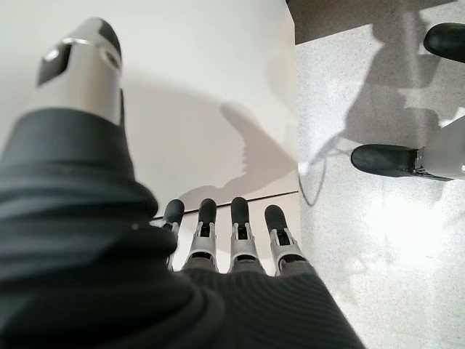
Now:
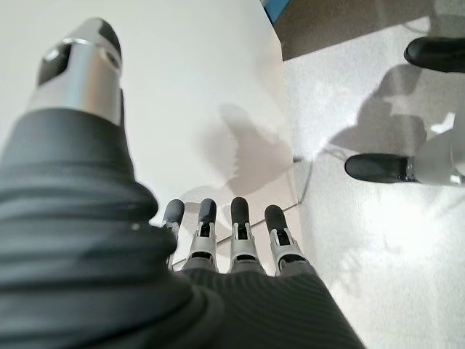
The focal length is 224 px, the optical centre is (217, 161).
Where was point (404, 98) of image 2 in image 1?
[419, 88]
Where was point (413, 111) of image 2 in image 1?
[428, 102]
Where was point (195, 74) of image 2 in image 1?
[193, 31]
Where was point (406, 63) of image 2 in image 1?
[425, 51]
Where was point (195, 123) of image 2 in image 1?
[188, 83]
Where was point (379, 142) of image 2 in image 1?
[389, 134]
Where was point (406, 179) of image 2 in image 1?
[414, 172]
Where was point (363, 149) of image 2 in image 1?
[372, 140]
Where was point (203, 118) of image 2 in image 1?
[199, 81]
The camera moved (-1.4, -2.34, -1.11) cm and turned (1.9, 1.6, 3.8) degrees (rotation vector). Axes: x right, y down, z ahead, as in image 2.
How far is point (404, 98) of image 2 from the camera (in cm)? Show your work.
Same point in image 1: (419, 88)
Lens distortion: too large to triangulate
Estimated depth ≈ 51.1 cm
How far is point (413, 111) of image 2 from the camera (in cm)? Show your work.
Same point in image 1: (428, 102)
Lens distortion: too large to triangulate
Estimated depth ≈ 50.0 cm
